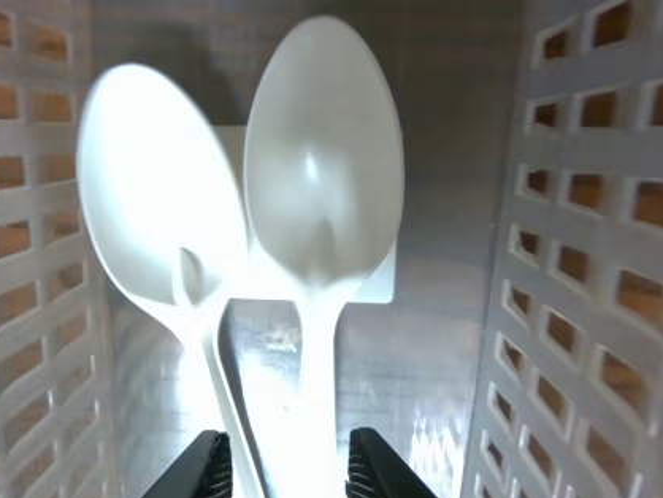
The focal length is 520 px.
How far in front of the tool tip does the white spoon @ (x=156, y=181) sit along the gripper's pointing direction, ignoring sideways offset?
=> The white spoon @ (x=156, y=181) is 1.9 inches ahead.
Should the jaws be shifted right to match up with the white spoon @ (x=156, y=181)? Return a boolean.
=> False
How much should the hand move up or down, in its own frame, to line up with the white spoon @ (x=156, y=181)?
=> The gripper should go 1.7 inches up.
